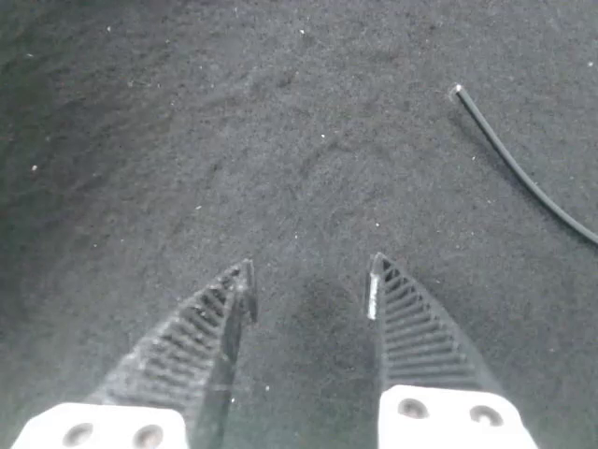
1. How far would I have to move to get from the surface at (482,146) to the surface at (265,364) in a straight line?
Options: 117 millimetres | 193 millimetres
117 millimetres
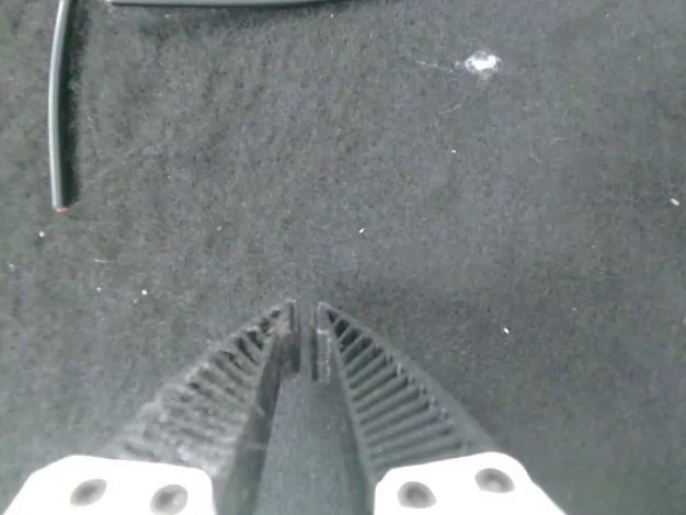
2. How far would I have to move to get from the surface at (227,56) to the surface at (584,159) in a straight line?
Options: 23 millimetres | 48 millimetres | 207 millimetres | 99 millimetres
99 millimetres
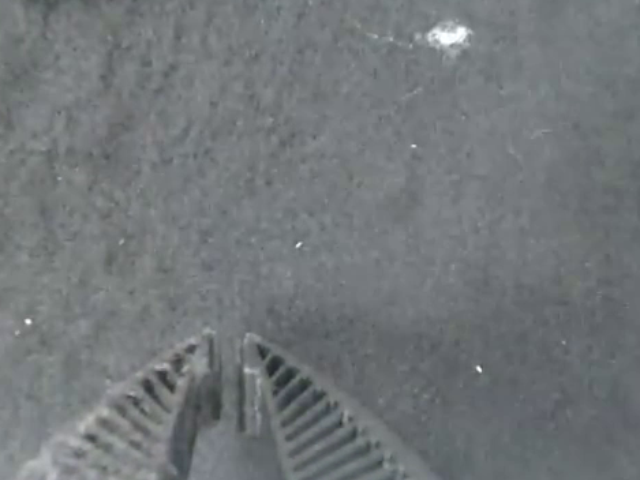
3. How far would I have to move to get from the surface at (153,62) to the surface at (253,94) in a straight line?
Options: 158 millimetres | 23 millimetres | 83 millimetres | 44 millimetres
23 millimetres
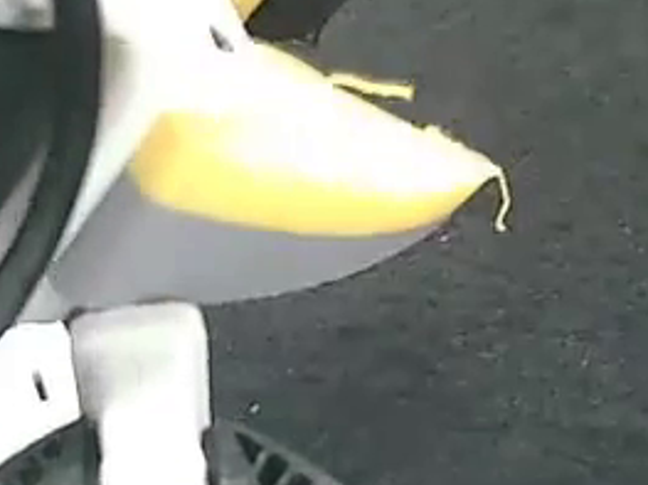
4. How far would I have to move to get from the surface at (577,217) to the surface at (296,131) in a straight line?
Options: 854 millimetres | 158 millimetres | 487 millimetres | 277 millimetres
158 millimetres
